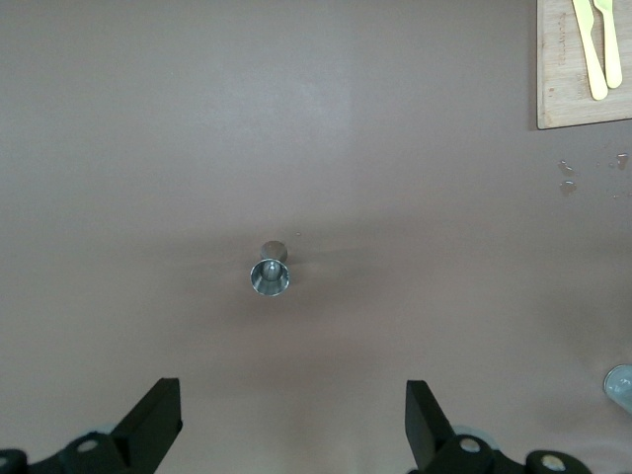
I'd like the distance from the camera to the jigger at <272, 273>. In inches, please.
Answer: The camera is 21.6 inches from the jigger at <272, 273>.
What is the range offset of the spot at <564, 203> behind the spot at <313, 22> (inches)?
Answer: by 3.5 inches
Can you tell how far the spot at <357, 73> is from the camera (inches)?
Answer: It's about 20.9 inches away.
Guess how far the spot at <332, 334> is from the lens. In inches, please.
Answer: Somewhere near 24.4 inches.
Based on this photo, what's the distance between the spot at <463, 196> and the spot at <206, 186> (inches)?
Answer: That's roughly 15.1 inches.
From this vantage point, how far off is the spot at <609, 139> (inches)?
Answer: 22.9 inches, roughly.
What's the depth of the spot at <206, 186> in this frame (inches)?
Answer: Estimated at 21.6 inches.
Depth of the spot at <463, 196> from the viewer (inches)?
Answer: About 23.0 inches.
